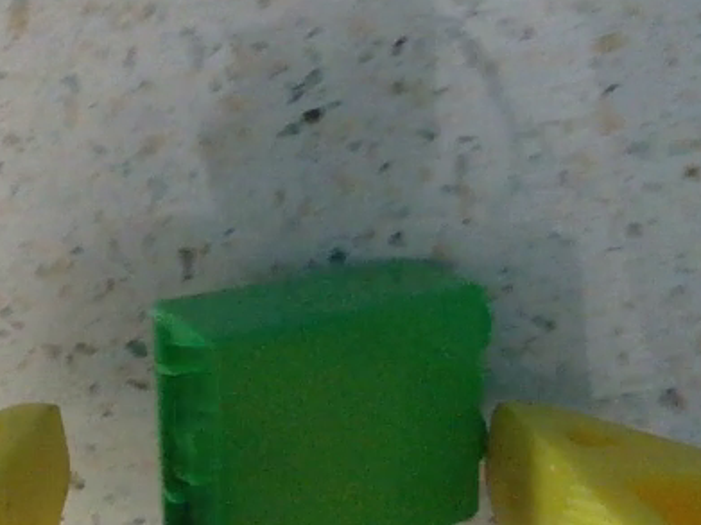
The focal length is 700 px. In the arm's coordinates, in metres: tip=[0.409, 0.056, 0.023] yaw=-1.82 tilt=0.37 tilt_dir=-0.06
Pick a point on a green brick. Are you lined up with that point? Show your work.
Green brick: pixel (320, 418)
Where the gripper would land: (274, 437)
Error right in the image ≈ 0.006 m
Error up in the image ≈ 0.008 m
Image right, in the arm's axes = (cos(yaw), sin(yaw)) = (cos(-1.82), sin(-1.82)) = (-0.247, -0.969)
Image up, in the arm's axes = (-sin(yaw), cos(yaw)) = (0.969, -0.247)
Move = error right × image right + error up × image up = 0.006 × (-0.247, -0.969) + 0.008 × (0.969, -0.247) = (0.006, -0.008) m
New position = tip + move = (0.409, 0.056) + (0.006, -0.008) = (0.415, 0.048) m
Distance to move = √(0.006² + (-0.008)²) = 0.010 m
Lined up (within 0.02 m)? 0.010 < 0.02, so yes
